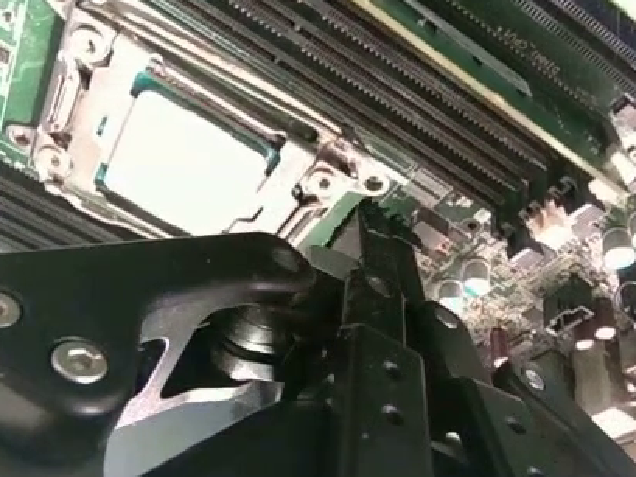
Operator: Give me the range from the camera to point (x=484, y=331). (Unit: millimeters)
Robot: 213 millimeters
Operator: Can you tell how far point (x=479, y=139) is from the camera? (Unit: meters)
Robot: 0.155 meters
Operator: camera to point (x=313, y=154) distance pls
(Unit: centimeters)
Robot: 16.8 centimeters
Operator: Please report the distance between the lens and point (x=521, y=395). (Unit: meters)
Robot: 0.109 meters
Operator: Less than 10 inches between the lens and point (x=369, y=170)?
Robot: yes
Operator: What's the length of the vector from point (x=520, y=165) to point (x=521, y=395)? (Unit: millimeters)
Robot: 70 millimeters
